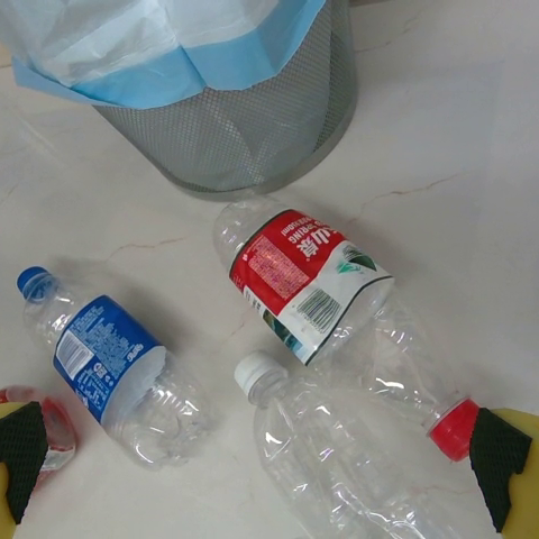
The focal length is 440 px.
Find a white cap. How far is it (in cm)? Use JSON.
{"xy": [257, 364], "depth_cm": 29.3}
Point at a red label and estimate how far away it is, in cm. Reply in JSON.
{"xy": [288, 253], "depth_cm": 30.8}
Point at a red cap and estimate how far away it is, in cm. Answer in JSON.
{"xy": [451, 432], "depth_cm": 22.9}
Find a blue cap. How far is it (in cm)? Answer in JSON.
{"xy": [33, 272], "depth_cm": 39.7}
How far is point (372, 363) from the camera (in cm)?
29.8
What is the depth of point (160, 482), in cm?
31.8
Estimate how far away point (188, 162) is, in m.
0.360
